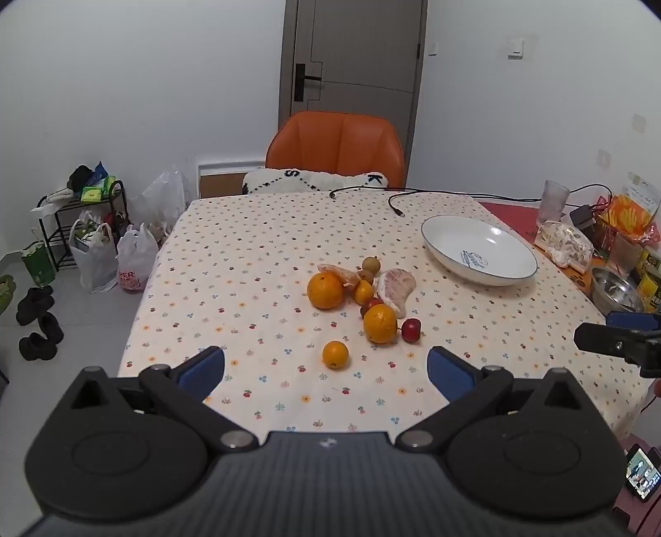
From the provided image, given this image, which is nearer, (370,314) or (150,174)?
(370,314)

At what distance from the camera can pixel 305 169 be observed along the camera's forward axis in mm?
1033

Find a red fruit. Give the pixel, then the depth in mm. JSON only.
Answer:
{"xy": [410, 329], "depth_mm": 309}

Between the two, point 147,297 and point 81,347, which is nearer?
point 147,297

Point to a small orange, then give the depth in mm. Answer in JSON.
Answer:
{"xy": [334, 354], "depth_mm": 275}

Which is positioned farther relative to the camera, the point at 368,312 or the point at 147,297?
the point at 147,297

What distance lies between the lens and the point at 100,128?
130.2 cm

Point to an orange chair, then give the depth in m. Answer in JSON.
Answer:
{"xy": [336, 145], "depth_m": 1.021}

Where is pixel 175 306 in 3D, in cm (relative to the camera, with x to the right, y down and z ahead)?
(-18.3, 3.5, 33.6)

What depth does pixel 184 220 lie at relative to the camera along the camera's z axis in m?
0.524

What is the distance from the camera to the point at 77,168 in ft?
4.202

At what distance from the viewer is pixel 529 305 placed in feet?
1.262

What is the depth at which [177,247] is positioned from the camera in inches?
17.51

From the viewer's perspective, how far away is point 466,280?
0.424m

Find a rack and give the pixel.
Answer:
(56, 237)

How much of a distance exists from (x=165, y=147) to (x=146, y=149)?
12.4cm

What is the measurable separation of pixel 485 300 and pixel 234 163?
1664mm

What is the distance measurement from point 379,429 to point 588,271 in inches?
23.99

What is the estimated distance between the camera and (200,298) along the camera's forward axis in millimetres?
350

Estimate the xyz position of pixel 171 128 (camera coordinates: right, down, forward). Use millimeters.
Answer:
(-903, -853, 1462)

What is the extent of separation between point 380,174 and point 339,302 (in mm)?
721

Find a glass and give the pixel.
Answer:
(554, 202)

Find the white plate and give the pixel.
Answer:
[511, 274]
